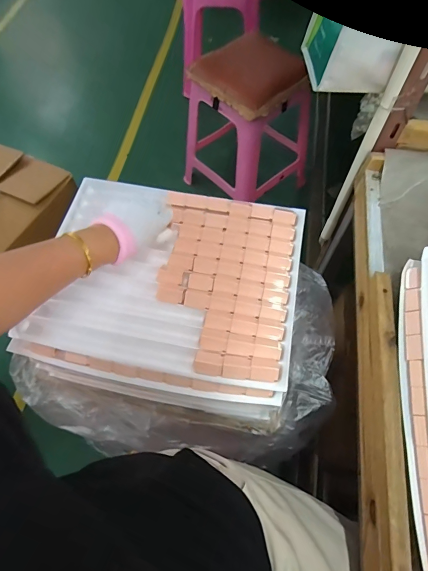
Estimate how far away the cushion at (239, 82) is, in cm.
102.4
